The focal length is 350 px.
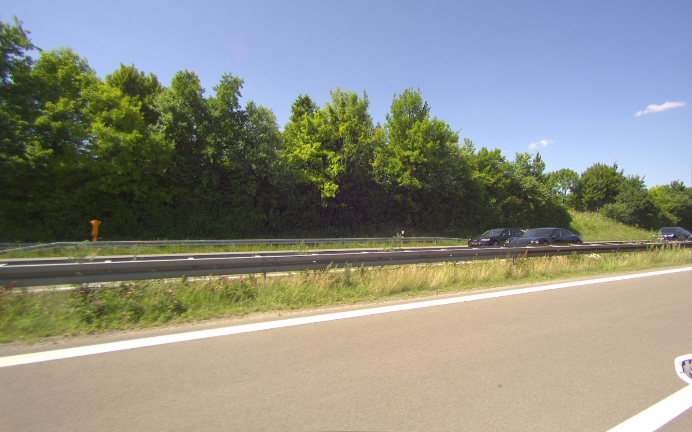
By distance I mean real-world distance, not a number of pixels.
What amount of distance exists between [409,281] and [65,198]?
79.2 feet

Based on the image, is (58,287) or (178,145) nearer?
(58,287)

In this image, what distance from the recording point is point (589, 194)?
218ft

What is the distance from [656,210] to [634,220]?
282 inches

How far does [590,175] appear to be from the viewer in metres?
67.3

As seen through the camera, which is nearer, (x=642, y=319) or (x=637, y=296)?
(x=642, y=319)

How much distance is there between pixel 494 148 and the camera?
4676 cm

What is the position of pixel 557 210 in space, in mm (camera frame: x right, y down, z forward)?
(30014, -1163, 51002)

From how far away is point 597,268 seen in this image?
36.8 feet

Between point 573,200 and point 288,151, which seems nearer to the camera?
point 288,151

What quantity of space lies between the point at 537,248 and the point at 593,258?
2719 mm

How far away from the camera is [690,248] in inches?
649

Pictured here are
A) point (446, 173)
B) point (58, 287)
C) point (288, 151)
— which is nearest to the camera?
point (58, 287)

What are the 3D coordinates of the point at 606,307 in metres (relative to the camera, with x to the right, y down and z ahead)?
(4.47, 1.48, 6.15)

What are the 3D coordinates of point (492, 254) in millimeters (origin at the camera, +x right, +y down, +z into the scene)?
(4188, 1011, 10294)

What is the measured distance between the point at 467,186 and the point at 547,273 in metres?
34.0

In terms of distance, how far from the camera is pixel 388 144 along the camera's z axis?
116 ft

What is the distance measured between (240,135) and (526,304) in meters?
26.6

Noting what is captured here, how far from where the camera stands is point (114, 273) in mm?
5660

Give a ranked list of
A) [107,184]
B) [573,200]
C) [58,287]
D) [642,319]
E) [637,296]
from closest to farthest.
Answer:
[642,319]
[58,287]
[637,296]
[107,184]
[573,200]

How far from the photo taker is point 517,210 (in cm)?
4477

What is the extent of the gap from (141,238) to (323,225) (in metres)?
15.0

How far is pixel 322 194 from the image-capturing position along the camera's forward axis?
103 ft
